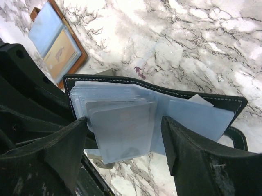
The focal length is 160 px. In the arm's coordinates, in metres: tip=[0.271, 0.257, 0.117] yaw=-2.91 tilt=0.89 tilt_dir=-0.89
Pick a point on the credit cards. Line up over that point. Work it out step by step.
Credit cards: pixel (123, 140)
Going straight down, the gripper lands at: (126, 120)
Error right in the image ≈ -0.010 m
Error up in the image ≈ -0.024 m
Image right, in the arm's axes = (cos(yaw), sin(yaw)) = (cos(-2.91), sin(-2.91)) = (-0.973, -0.230)
Image up, in the arm's axes = (-sin(yaw), cos(yaw)) = (0.230, -0.973)
Move = error right * image right + error up * image up = -0.010 * (-0.973, -0.230) + (-0.024) * (0.230, -0.973) = (0.004, 0.026) m
Target = tip + move = (0.271, 0.257) + (0.004, 0.026) = (0.275, 0.283) m
Length of the move = sqrt(0.004^2 + 0.026^2) = 0.026 m
Lined up before moving (within 0.02 m)? 0.026 >= 0.02, so no
